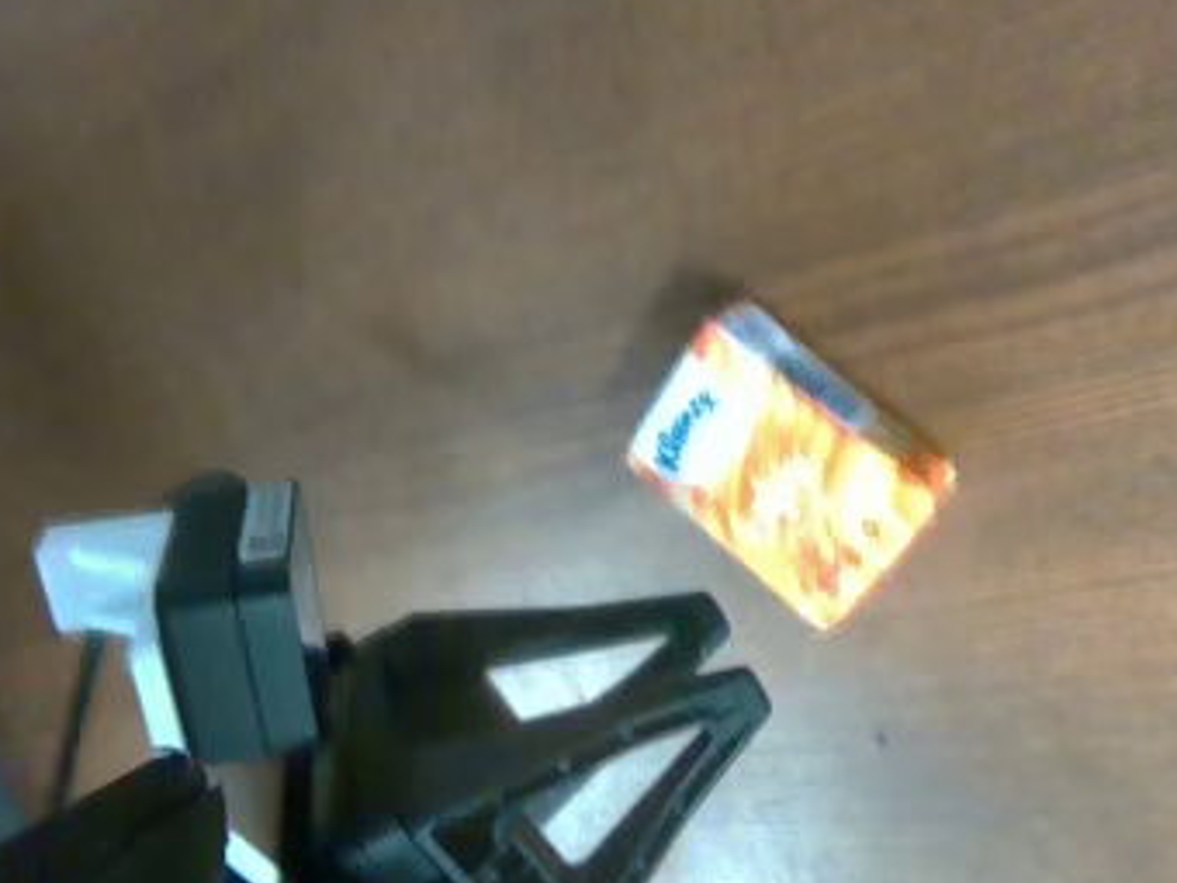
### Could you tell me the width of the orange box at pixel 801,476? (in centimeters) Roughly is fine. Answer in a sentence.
To fit around the orange box at pixel 801,476, the fingers should spread 8 centimeters.

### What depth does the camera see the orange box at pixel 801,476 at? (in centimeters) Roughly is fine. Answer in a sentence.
The range from the camera to the orange box at pixel 801,476 is 29 centimeters.

